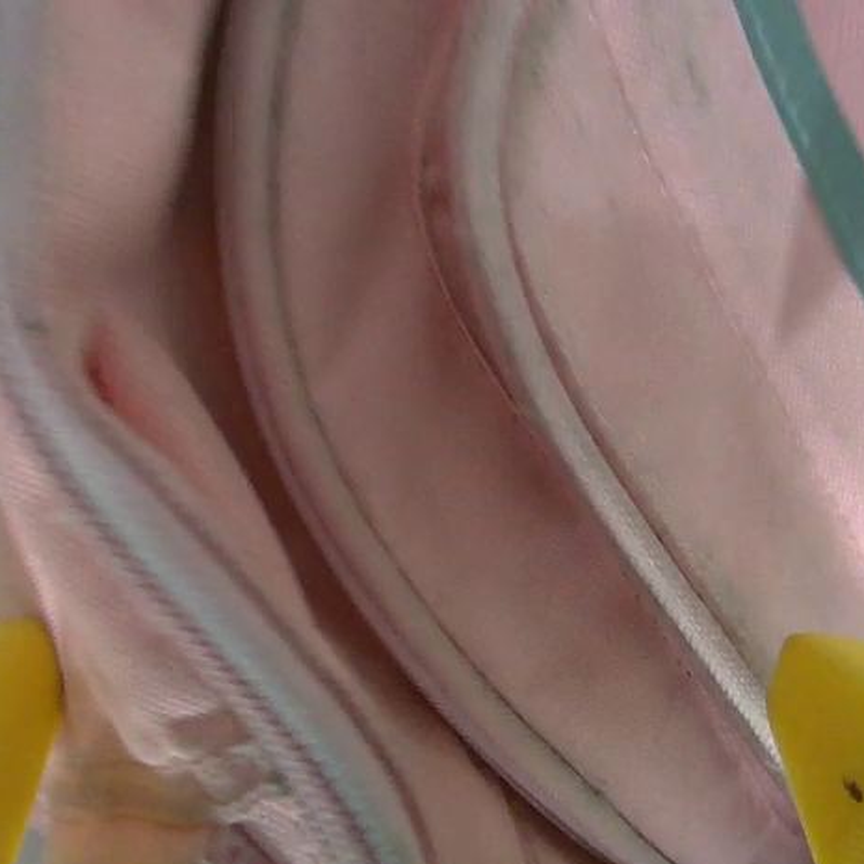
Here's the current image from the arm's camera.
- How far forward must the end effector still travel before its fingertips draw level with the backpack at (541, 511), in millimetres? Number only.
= 26
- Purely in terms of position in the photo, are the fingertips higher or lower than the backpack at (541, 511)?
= lower
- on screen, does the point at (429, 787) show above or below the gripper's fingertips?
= below
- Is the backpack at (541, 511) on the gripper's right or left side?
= right
